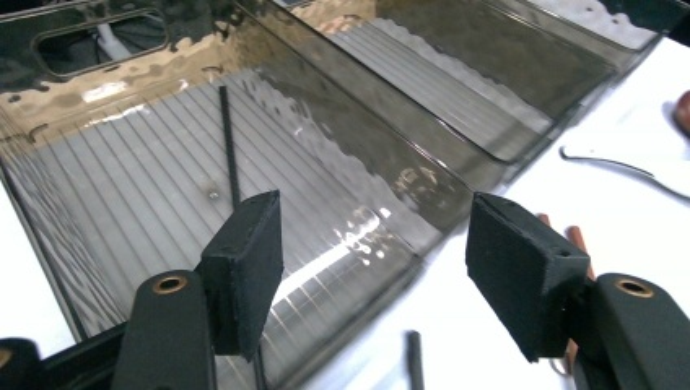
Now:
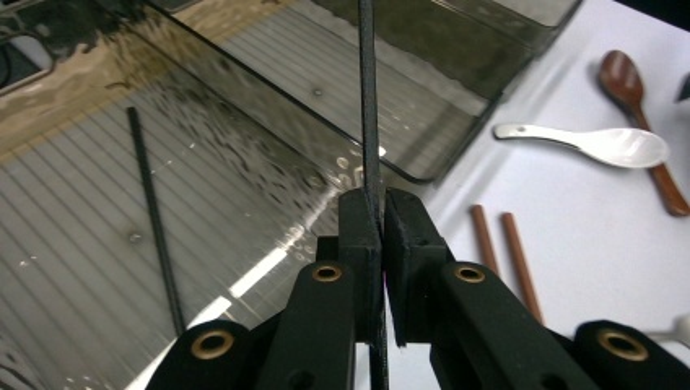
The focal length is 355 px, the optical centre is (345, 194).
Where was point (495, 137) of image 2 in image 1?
[562, 155]
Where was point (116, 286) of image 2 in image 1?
[192, 235]
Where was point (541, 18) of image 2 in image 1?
[624, 41]
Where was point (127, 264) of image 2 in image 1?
[205, 217]
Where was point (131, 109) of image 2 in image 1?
[222, 88]
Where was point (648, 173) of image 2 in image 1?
out of view
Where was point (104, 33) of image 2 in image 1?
[215, 21]
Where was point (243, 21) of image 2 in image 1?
[326, 30]
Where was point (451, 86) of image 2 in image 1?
[520, 105]
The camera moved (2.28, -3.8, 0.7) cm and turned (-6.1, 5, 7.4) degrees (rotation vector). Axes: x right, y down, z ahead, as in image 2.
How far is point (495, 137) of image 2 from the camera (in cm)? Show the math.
Match in image 1: (562, 155)
Lens distortion: small
With the camera's turn undone = (562, 155) rotated by (6.1, -5, -7.4) degrees = (517, 94)
Shift in y = 94 − 137 = -43 px
Pixels from centre = 94 − 194 = -100 px
Depth = (focal length × move down − pixels from centre × move ahead) / shift = (355 × (-3.8) − (-100) × 0.7) / (-43) = (-1349 − (-70)) / (-43) = -1279 / (-43) = 29.7 cm
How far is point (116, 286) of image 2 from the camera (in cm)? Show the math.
Match in image 1: (192, 235)
Lens distortion: small
With the camera's turn undone = (192, 235) rotated by (6.1, -5, -7.4) degrees = (160, 220)
Shift in y = 220 − 286 = -66 px
Pixels from centre = 220 − 194 = 26 px
Depth = (focal length × move down − pixels from centre × move ahead) / shift = (355 × (-3.8) − 26 × 0.7) / (-66) = (-1349 − 18.2) / (-66) = -1367.2 / (-66) = 20.7 cm
